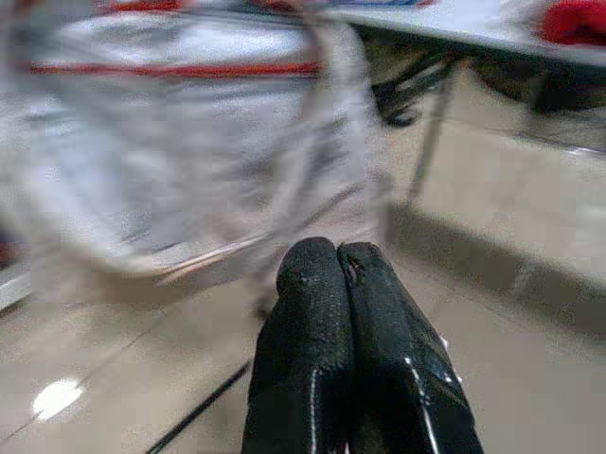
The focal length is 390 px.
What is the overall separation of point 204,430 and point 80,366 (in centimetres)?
32.9

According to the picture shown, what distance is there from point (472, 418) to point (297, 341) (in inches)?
1.13

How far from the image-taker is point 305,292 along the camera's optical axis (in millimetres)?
68

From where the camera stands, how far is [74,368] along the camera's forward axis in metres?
0.856

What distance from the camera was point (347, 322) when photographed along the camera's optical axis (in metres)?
0.066

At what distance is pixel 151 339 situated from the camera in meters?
0.893

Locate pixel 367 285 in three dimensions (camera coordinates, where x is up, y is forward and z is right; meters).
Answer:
(-0.011, 0.073, 0.012)

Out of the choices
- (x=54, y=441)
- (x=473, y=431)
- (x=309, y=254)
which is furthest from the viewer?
(x=54, y=441)

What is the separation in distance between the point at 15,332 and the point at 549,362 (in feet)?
4.111

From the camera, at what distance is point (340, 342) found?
6.1 cm

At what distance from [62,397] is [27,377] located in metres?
0.105

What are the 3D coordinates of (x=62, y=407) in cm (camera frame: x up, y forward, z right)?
(-38.2, 80.9, -51.4)

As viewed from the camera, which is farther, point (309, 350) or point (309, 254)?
point (309, 254)

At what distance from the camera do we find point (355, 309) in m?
0.068

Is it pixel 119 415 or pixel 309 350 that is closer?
pixel 309 350

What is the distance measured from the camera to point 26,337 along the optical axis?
0.912m

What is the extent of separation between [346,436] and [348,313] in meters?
0.019

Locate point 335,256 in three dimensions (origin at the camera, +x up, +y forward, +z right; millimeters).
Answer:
(-7, 85, 6)

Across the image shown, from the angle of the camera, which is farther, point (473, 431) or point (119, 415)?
point (119, 415)

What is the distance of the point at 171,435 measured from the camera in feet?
2.523

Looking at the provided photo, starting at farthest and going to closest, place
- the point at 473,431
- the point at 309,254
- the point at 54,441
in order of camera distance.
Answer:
the point at 54,441
the point at 309,254
the point at 473,431

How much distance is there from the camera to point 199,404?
2.619 feet

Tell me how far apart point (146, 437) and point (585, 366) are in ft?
3.145
